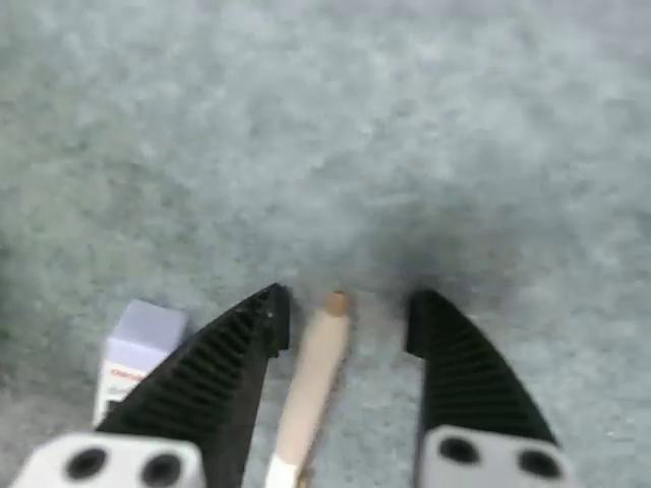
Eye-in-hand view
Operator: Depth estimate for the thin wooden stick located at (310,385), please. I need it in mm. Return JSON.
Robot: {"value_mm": 125}
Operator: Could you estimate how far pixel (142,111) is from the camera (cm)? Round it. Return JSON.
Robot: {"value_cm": 10}
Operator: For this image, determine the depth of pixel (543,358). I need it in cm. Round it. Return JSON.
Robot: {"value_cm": 13}
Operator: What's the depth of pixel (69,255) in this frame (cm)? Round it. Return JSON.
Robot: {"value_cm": 12}
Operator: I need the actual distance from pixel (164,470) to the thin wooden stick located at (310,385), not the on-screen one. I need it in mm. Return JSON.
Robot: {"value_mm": 56}
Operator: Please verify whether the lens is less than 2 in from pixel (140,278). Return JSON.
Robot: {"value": false}
